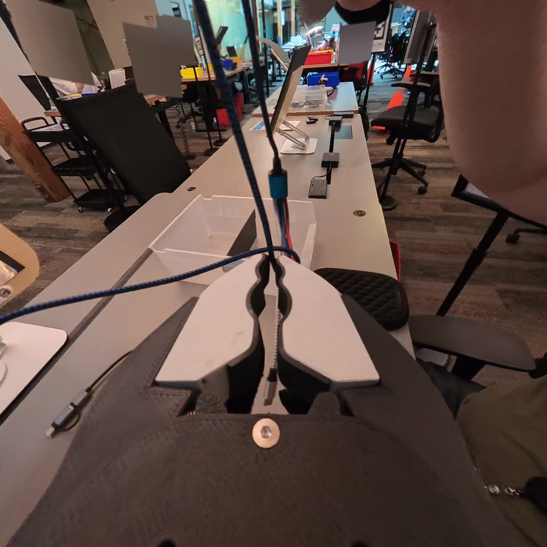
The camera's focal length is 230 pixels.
range to the point at 470,230: 165.3 cm
nearer to lens (the point at 151,230 / the point at 94,393): The point at 94,393
the point at 204,206 observed depth: 58.1 cm
distance camera to the point at 115,318: 44.4 cm
estimated 3D distance, the point at 55,352 to the point at 391,47: 731.4 cm
the point at 391,47 minus the point at 55,352 depth: 451.4 cm
Distance (the point at 470,230, the point at 94,393): 219.3 cm
3D distance between the point at 151,230 and the point at 204,206: 19.6 cm
